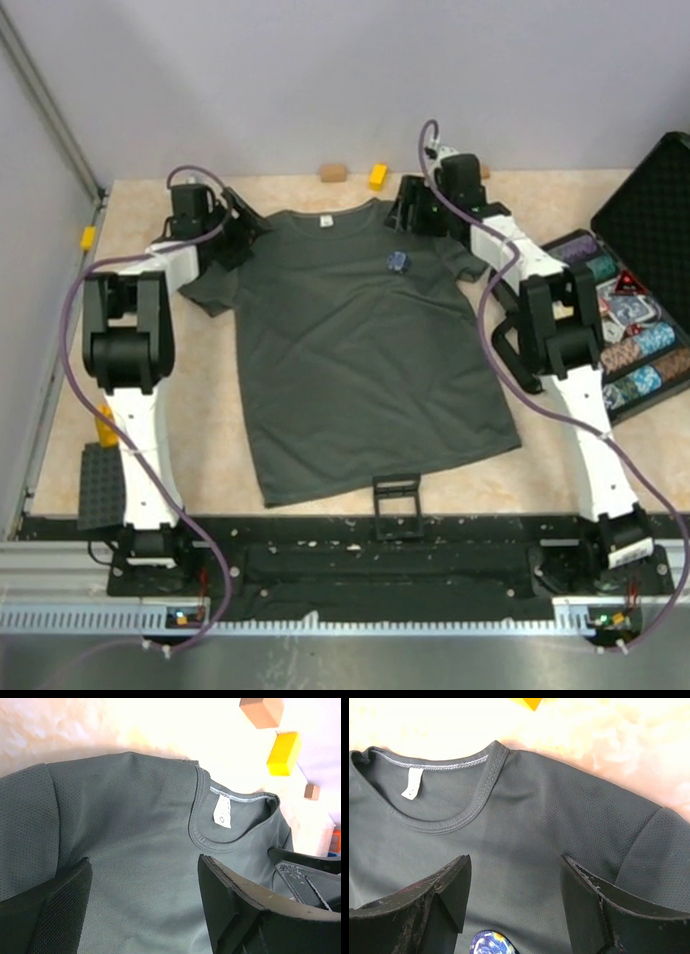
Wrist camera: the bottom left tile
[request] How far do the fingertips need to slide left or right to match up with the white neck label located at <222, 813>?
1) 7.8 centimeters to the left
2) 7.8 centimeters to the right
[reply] 2
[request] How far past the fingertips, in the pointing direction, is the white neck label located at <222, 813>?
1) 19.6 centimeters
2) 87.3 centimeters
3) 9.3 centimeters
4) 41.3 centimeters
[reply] 3
